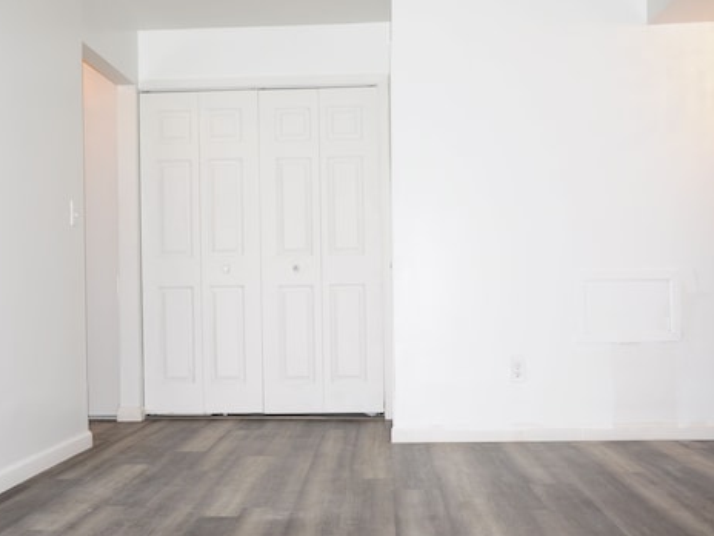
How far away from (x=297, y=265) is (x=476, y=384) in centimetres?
148

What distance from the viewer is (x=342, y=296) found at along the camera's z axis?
5541 millimetres

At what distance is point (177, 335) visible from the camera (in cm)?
559

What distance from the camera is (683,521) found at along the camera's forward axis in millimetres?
2978

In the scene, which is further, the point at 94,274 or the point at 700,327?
the point at 94,274

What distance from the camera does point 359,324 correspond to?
5.53 metres

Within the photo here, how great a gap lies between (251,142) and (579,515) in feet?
11.0

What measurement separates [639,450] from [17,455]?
2895 mm

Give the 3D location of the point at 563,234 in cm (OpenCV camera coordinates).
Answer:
(110, -17, 469)

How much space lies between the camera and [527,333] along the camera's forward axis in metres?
4.67

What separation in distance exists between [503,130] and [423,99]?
0.46 m

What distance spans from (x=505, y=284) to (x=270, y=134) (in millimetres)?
1880

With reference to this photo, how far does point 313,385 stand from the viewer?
5.54 m

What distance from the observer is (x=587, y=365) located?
465cm

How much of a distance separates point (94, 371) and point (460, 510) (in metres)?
3.15

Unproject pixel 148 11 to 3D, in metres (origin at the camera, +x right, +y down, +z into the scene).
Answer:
(-1.25, -1.53, 5.23)

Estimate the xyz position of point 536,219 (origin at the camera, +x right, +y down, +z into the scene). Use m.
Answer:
(0.95, -0.26, 4.70)

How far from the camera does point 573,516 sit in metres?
3.06

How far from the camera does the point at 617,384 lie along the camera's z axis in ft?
15.2

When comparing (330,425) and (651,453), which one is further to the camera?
(330,425)

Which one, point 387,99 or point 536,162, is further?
point 387,99
